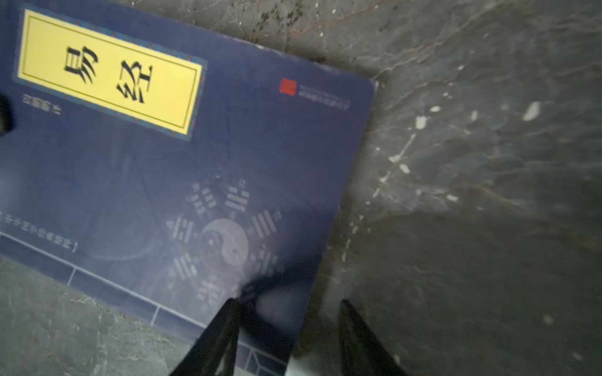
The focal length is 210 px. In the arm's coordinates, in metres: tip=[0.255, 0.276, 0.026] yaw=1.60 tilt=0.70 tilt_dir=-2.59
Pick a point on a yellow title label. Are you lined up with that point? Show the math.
Yellow title label: at (134, 80)
Spot straight below the gripper: (284, 308)
Gap right in the image ≈ -0.065 m
Gap up in the image ≈ 0.100 m
Image right, in the arm's axes = (cos(yaw), sin(yaw)) = (cos(1.60), sin(1.60)) = (-0.029, 1.000)
Image up, in the arm's axes = (-sin(yaw), cos(yaw)) = (-1.000, -0.029)
Move = gap right × image right + gap up × image up = -0.065 × (-0.029, 1.000) + 0.100 × (-1.000, -0.029) = (-0.098, -0.068) m
New position = tip + move = (0.255, 0.276) + (-0.098, -0.068) = (0.157, 0.208) m
Distance to move = √((-0.098)² + (-0.068)²) = 0.119 m
Lined up (within 0.02 m)? 0.119 ≥ 0.02, so no
